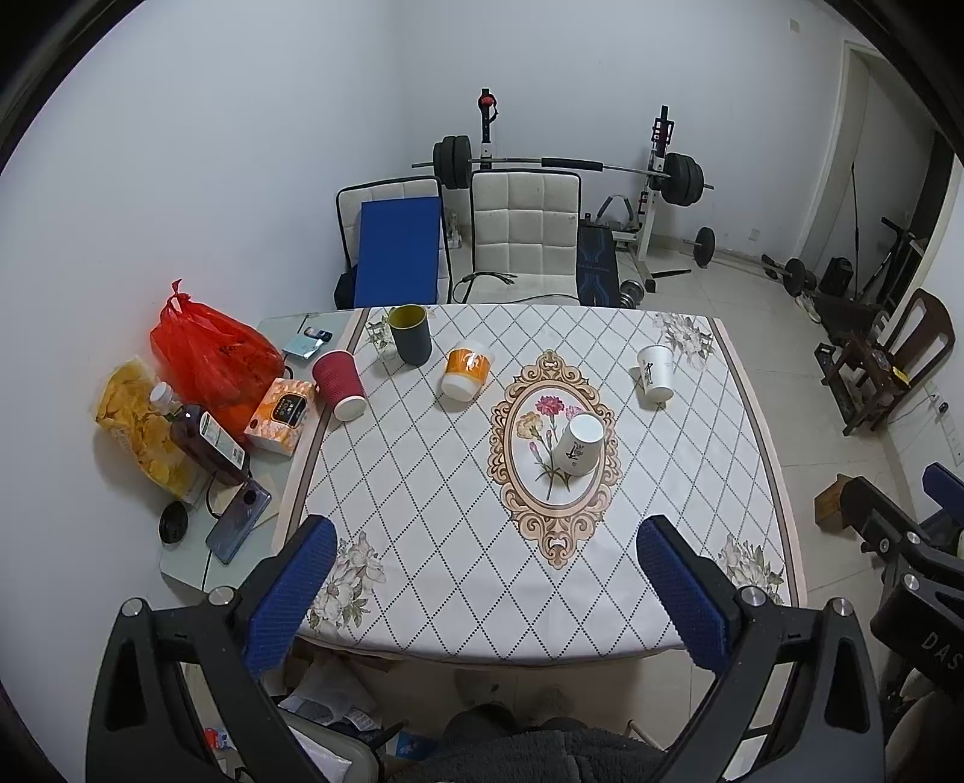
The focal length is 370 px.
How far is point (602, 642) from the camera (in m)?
0.408
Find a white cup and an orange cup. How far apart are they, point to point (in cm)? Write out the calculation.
White cup: at (579, 444), depth ≈ 50.5 cm
Orange cup: at (467, 372), depth ≈ 61.5 cm
Offset in the image plane ≈ 19.5 cm
Depth offset = 61.5 − 50.5 = 11.0 cm
Distance = √(offset in the image plane² + depth offset²) = √(19.5² + 11.0²) = 22.4 cm
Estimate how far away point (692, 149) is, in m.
1.677
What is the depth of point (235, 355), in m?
0.579
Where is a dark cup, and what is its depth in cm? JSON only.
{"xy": [411, 335], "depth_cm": 64.7}
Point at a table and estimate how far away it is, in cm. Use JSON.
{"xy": [422, 542], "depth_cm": 51.0}
